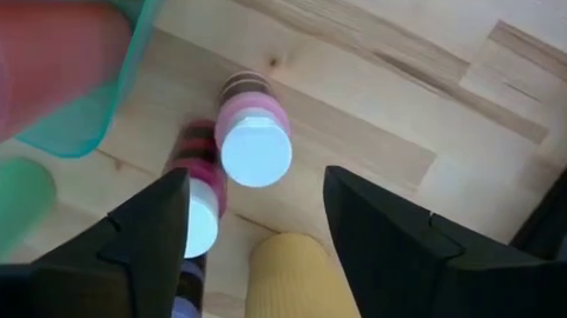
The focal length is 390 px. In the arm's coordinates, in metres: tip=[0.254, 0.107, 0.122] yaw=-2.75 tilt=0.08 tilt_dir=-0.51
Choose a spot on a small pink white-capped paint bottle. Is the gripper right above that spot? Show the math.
Small pink white-capped paint bottle: pixel (252, 127)
Spot straight below the gripper: (262, 144)
Error right in the picture ≈ -0.004 m
Error up in the picture ≈ 0.006 m
Picture right, in the arm's axes = (cos(yaw), sin(yaw)) = (cos(-2.75), sin(-2.75)) = (-0.924, -0.382)
Picture up, in the arm's axes = (-sin(yaw), cos(yaw)) = (0.382, -0.924)
Move = error right × picture right + error up × picture up = -0.004 × (-0.924, -0.382) + 0.006 × (0.382, -0.924) = (0.006, -0.004) m
New position = tip + move = (0.254, 0.107) + (0.006, -0.004) = (0.260, 0.103) m
Distance to move = √(0.006² + (-0.004)²) = 0.007 m
Lined up (within 0.02 m)? 0.007 < 0.02, so yes
